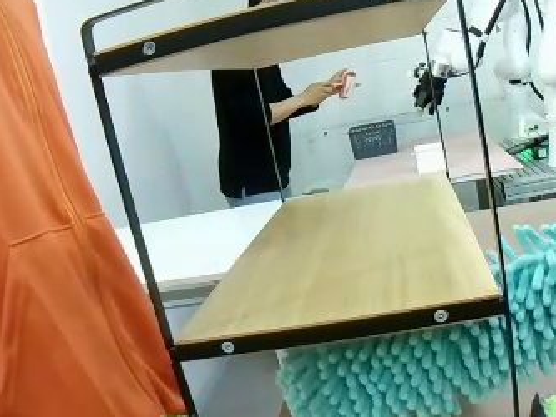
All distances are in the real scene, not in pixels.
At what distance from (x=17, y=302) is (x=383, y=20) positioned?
1.255 feet

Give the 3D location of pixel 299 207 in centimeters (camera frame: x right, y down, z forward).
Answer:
(2.4, -0.1, 66.0)

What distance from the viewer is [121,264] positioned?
661 mm

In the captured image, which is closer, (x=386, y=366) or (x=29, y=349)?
(x=386, y=366)

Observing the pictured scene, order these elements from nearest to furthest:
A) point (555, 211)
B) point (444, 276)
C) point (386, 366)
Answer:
point (444, 276), point (386, 366), point (555, 211)

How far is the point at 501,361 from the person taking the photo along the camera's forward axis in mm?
384

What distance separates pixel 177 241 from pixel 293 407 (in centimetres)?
102.1

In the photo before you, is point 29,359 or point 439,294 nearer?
point 439,294

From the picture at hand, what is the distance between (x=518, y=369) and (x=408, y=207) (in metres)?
0.206

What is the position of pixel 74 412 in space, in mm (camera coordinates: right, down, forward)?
(-192, 188, 521)

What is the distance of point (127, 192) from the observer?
35.4 centimetres

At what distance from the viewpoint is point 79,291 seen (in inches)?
22.08

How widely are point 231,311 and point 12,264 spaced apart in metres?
0.230

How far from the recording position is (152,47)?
12.47 inches

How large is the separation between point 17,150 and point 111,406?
0.258m

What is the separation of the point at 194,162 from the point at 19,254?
2613 mm

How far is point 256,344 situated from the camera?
0.349 metres

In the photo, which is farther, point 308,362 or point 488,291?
point 308,362

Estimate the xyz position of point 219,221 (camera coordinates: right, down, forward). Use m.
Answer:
(-0.150, 0.031, 1.539)

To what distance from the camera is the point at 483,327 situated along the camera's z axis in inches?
15.18

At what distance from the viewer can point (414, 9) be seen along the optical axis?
1.025 feet

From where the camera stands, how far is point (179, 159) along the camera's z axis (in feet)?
9.604

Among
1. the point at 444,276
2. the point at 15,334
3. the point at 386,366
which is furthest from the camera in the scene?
the point at 15,334
